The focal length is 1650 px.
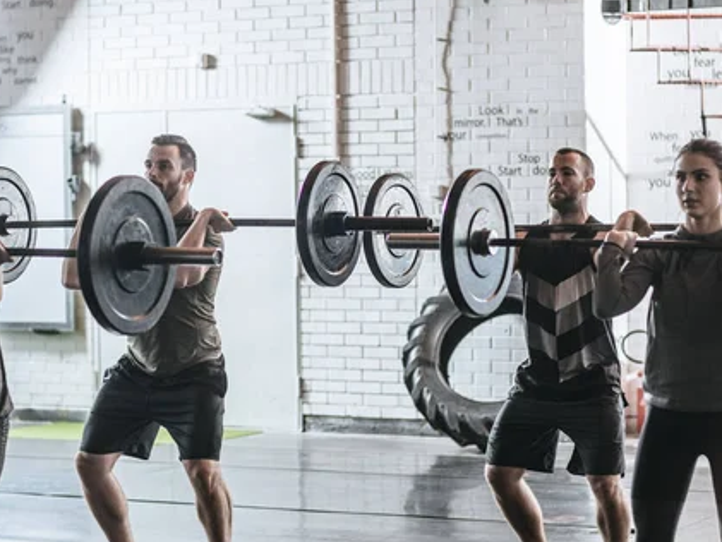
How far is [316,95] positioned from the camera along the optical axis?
933 centimetres

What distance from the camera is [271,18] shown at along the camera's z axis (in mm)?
9407

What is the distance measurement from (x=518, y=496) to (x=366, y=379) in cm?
408

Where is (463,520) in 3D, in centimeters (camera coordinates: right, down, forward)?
(41, 100, 664)

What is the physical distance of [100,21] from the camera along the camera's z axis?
9799 millimetres

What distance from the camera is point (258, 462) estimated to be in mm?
8325

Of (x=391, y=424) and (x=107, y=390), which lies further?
(x=391, y=424)

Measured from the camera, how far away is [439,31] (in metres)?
9.03

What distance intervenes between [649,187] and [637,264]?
15.7 ft

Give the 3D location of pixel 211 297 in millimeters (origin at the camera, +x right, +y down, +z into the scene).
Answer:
(-479, 85, 5284)

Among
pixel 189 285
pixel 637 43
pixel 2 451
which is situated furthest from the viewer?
pixel 637 43

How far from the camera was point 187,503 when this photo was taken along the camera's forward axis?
7132 mm

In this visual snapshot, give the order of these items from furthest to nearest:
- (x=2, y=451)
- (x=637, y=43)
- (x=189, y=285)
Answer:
(x=637, y=43) → (x=189, y=285) → (x=2, y=451)

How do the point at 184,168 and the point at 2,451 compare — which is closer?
the point at 2,451

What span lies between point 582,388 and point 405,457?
3.36 metres

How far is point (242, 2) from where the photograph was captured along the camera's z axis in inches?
372

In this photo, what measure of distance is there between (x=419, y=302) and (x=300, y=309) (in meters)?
0.73

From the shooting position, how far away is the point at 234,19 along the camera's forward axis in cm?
949

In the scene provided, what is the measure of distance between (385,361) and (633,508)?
5.16 m

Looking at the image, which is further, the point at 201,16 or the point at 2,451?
the point at 201,16

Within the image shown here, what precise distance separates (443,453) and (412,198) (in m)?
2.95

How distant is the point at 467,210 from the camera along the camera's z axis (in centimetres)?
475

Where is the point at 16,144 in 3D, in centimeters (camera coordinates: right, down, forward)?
(-209, -77, 998)
